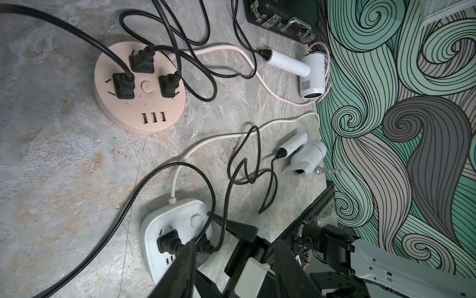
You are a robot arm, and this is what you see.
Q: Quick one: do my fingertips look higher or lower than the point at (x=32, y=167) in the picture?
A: In the picture, the fingertips appear lower than the point at (x=32, y=167).
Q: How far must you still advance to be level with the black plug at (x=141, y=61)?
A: 0.160 metres from the fingertips.
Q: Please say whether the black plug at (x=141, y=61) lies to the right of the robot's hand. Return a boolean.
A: False
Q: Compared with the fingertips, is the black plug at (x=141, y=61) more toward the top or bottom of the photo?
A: The black plug at (x=141, y=61) is nearer the top of the photo than the fingertips.
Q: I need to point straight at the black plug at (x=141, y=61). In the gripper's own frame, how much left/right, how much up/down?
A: The gripper should go 0.111 metres left and 0.089 metres up.
